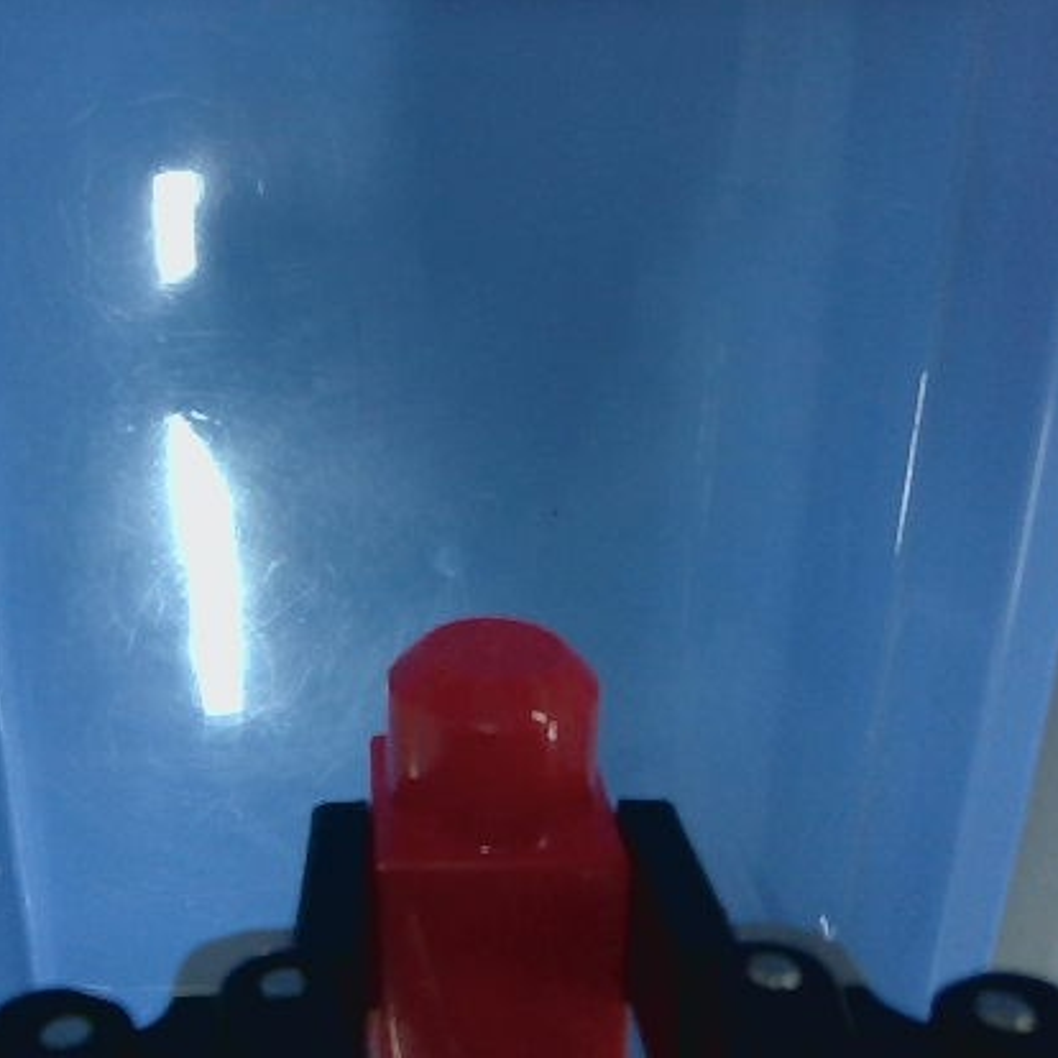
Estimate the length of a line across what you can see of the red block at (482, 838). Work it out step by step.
Physical size: about 2.9 cm
Edge pixels: (374, 838), (619, 838)
Apparent size = 619 - 374 = 245 px
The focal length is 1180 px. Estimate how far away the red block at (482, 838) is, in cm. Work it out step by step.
Distance = focal length * physical size / apparent size = 1180 * 2.9 / 245 = 14.0 cm
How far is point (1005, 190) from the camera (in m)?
0.24
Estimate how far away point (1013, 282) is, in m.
0.24
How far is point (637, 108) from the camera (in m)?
0.24
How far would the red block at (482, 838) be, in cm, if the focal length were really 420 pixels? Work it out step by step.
Distance = focal length * physical size / apparent size = 420 * 2.9 / 245 = 5.0 cm
